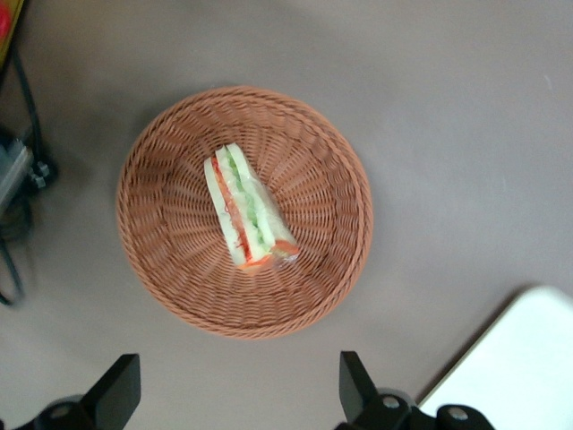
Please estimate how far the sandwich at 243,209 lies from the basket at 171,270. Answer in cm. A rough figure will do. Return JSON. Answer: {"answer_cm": 16}
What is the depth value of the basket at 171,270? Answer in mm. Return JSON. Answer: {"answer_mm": 440}
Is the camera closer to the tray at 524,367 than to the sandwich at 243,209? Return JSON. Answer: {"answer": false}
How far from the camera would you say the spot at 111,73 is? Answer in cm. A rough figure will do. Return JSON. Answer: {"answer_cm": 41}
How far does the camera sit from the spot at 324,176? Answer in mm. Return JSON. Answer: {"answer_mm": 418}
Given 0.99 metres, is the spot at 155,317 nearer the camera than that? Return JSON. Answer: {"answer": true}
